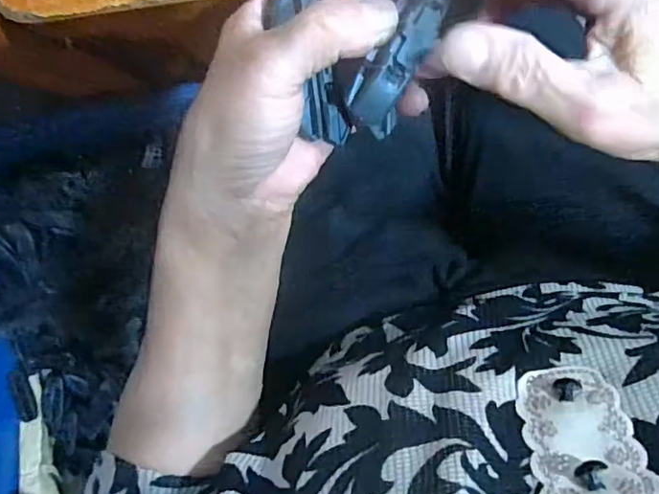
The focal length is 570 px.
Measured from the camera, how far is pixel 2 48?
0.675 m

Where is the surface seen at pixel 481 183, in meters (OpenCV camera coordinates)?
(0.107, -0.045, 0.391)

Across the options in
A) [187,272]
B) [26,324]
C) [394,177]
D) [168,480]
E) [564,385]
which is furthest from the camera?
[26,324]

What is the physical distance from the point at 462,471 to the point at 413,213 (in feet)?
0.739

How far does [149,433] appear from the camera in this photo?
0.305 m

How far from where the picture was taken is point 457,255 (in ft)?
1.313

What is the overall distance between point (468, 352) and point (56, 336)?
714 millimetres

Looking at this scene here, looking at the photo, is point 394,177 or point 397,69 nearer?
point 397,69

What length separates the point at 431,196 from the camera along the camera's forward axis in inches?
15.64

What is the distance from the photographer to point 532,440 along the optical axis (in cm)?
21.2

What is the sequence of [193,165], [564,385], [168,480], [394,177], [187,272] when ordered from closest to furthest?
[564,385], [193,165], [187,272], [168,480], [394,177]

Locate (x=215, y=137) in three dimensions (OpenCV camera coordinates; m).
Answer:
(-0.046, -0.046, 0.243)

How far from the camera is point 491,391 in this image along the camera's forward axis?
230mm

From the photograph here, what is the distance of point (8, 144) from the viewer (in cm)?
73.0

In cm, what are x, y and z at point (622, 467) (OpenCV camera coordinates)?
(10.1, 7.6, 19.2)

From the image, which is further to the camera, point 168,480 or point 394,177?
point 394,177

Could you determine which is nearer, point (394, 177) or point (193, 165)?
point (193, 165)

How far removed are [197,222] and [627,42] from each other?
191 mm

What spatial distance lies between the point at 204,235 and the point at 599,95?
17.7cm

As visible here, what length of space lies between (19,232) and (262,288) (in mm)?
588

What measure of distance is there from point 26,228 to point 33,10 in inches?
20.72

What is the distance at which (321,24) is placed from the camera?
220 millimetres

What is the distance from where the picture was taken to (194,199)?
259mm
